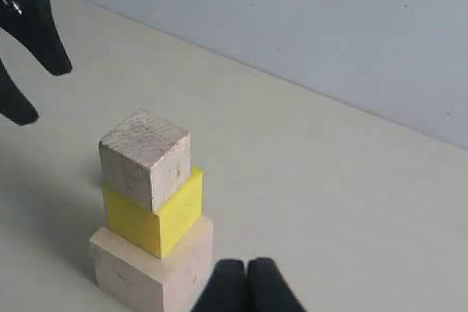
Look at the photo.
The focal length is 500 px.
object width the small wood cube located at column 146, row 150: 0.071 m.
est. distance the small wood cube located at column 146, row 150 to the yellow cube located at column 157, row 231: 0.075 m.
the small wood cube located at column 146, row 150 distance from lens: 0.371 m.
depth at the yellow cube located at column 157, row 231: 0.408 m.
